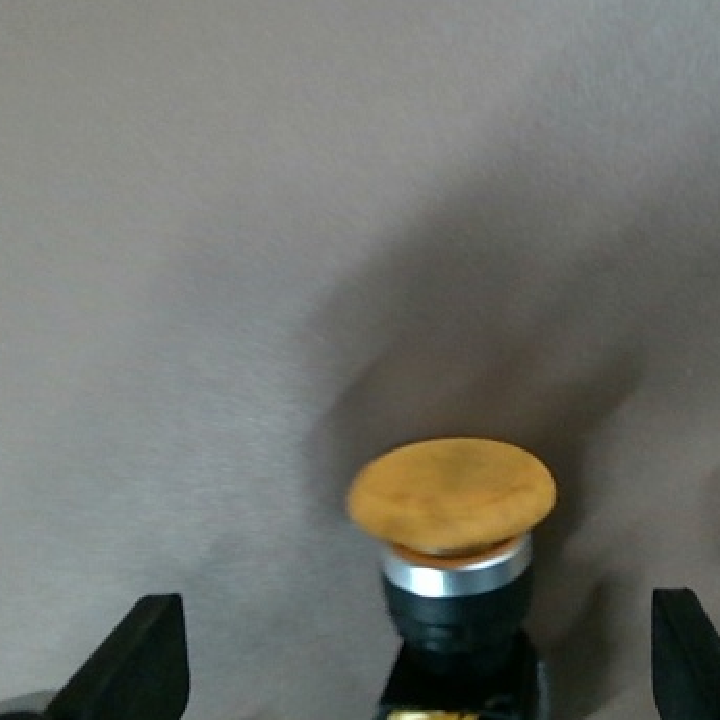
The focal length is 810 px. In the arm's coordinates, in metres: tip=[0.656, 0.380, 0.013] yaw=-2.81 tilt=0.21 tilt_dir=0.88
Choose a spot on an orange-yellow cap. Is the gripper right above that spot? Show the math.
Orange-yellow cap: at (448, 496)
Spot straight below the gripper: (420, 606)
Error right in the image ≈ 0.007 m
Error up in the image ≈ 0.027 m
Image right, in the arm's axes = (cos(yaw), sin(yaw)) = (cos(-2.81), sin(-2.81)) = (-0.946, -0.326)
Image up, in the arm's axes = (-sin(yaw), cos(yaw)) = (0.326, -0.946)
Move = error right · image right + error up · image up = 0.007 · (-0.946, -0.326) + 0.027 · (0.326, -0.946) = (0.002, -0.028) m
Target = tip + move = (0.656, 0.380) + (0.002, -0.028) = (0.658, 0.352) m
Length of the move = √(0.002² + (-0.028)²) = 0.028 m
Lined up (within 0.02 m)? 0.028 ≥ 0.02, so no
